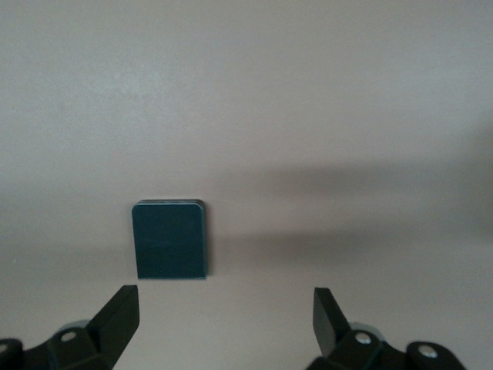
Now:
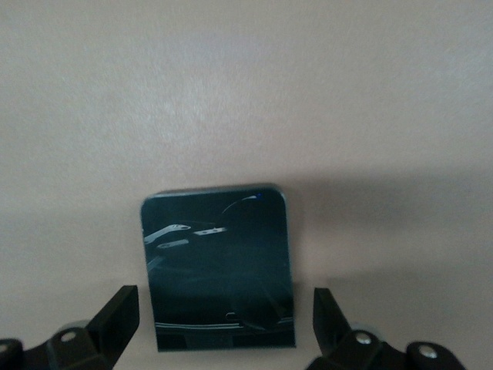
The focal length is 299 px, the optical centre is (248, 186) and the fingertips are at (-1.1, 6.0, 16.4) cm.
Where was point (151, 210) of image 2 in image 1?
[139, 214]
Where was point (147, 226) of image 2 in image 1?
[136, 224]
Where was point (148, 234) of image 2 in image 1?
[136, 227]
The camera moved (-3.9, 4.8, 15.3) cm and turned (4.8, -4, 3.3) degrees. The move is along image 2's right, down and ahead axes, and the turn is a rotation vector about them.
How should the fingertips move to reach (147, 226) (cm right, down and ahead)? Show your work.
Same point in image 1: (136, 224)
Lens distortion: small
With the camera's turn undone = (136, 224) rotated by (-4.8, 4, -3.3) degrees = (161, 254)
Parallax in y = 254 − 226 = 28 px
Pixels from centre = 254 − 186 = 68 px
Depth = (focal length × move down − pixels from centre × move ahead) / parallax = (299 × 4.8 − 68 × 15.3) / 28 = (1435.2 − 1040.4) / 28 = 394.8 / 28 = 14.1 cm
Right of the camera = (x − centre x) × depth / focal length = (147 − 248) × 14.1 / 299 = -4.8 cm
Down from the camera = (y − centre y) × depth / focal length = (226 − 186) × 14.1 / 299 = 1.9 cm
From the fingertips = (right, down, depth) − fingertips = (-4.8, 1.9, 14.1) − (-1.1, 6.0, 16.4) = (-3.7, -4.1, -2.3) cm
Between the fingers? no
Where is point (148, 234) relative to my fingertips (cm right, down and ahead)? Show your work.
Same point in image 1: (136, 227)
Lens distortion: small
With the camera's turn undone = (136, 227) rotated by (-4.8, 4, -3.3) degrees = (161, 257)
Parallax in y = 257 − 234 = 23 px
Pixels from centre = 257 − 186 = 71 px
Depth = (focal length × move down − pixels from centre × move ahead) / parallax = (299 × 4.8 − 71 × 15.3) / 23 = (1435.2 − 1086.3) / 23 = 348.9 / 23 = 15.2 cm
Right of the camera = (x − centre x) × depth / focal length = (148 − 248) × 15.2 / 299 = -5.1 cm
Down from the camera = (y − centre y) × depth / focal length = (234 − 186) × 15.2 / 299 = 2.4 cm
From the fingertips = (right, down, depth) − fingertips = (-5.1, 2.4, 15.2) − (-1.1, 6.0, 16.4) = (-4.0, -3.6, -1.2) cm
Between the fingers? no
